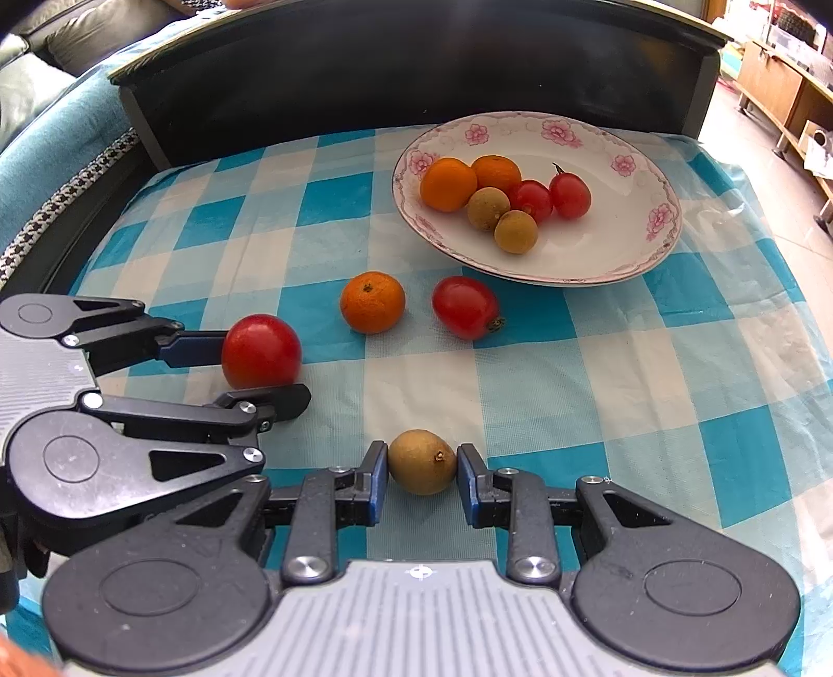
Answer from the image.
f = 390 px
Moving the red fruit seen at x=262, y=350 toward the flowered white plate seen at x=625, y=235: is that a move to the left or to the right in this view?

right

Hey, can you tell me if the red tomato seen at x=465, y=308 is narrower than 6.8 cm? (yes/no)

yes

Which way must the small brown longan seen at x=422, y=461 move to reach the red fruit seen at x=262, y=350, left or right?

left

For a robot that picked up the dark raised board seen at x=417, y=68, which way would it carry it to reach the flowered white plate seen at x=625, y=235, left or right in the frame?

right

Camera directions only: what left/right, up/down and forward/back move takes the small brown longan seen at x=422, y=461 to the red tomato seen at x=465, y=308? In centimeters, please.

2.1 cm to the right, then 6.1 cm up, then 5.2 cm forward

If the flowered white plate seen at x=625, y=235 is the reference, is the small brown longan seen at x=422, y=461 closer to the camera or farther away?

closer

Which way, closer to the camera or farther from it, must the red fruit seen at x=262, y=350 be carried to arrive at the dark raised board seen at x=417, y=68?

farther

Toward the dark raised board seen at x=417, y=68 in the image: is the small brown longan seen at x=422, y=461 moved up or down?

up

